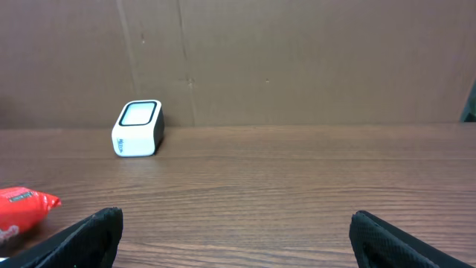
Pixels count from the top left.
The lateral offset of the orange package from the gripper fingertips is eleven inches left.
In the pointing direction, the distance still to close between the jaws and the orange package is seven inches.
